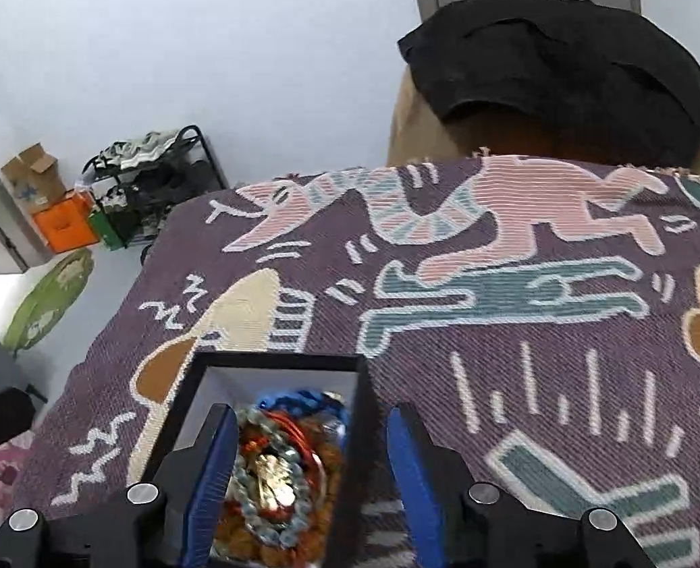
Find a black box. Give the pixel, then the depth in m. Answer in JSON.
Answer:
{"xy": [343, 493], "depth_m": 0.166}

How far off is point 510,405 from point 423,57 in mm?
483

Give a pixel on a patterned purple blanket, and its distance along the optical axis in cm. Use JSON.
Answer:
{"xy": [539, 384], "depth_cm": 23.9}

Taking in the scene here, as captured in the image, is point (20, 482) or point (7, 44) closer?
point (20, 482)

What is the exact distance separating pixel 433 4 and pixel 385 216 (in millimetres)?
1298

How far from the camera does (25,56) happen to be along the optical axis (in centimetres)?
140.7

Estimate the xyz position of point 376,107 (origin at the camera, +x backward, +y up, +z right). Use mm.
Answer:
(-1584, 715, 117)

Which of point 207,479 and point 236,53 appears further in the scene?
point 236,53

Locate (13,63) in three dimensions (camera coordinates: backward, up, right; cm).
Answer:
(-142.5, 123.1, -172.9)

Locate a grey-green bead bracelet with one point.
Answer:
[260,519]

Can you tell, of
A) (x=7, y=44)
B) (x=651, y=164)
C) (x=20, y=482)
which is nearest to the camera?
(x=20, y=482)

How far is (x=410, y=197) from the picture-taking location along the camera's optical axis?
1.323 ft

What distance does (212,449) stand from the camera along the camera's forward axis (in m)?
0.10

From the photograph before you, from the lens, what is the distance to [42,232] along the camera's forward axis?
6.868 feet

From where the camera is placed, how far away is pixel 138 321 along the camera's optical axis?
0.35m

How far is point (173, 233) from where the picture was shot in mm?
447

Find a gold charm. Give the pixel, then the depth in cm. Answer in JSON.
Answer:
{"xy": [273, 481], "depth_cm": 20.5}

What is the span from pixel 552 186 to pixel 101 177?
193.6 centimetres

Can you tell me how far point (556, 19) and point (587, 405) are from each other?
1.772 feet

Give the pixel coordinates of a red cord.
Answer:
(296, 431)

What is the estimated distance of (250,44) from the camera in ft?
4.68

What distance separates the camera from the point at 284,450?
20.7cm
